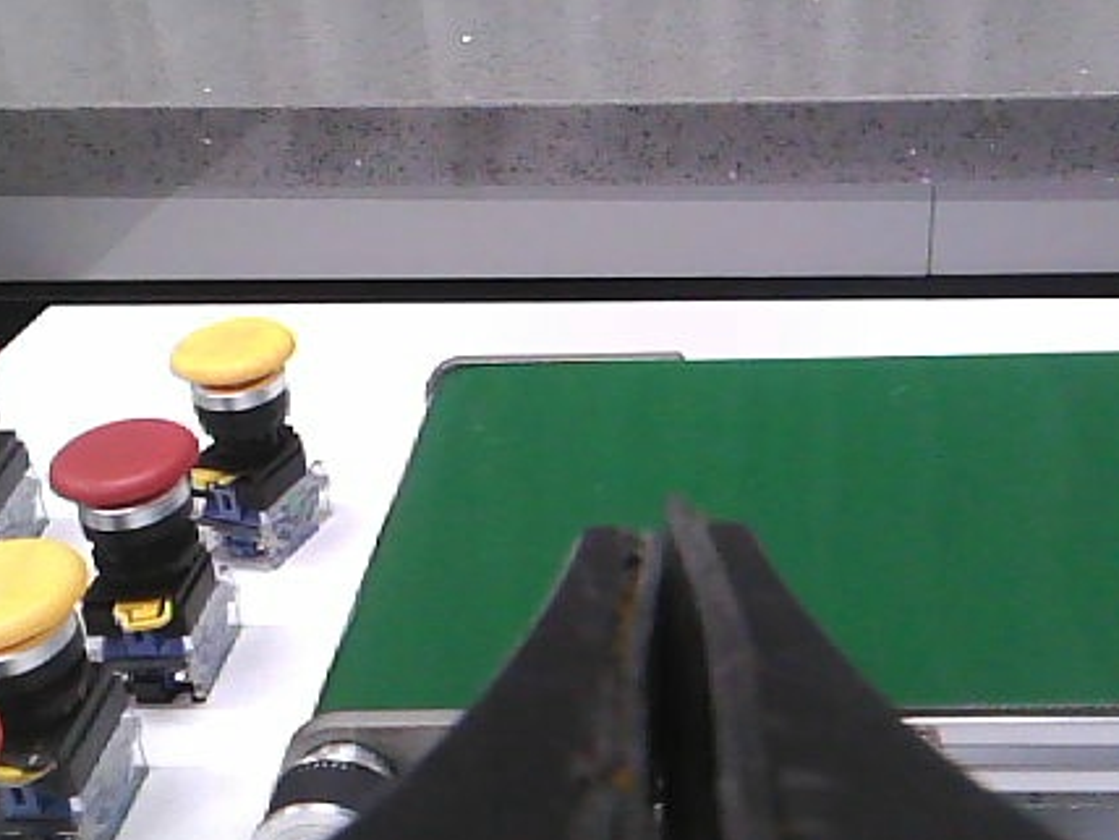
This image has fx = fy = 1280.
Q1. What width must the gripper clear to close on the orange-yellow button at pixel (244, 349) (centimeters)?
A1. approximately 3.6 cm

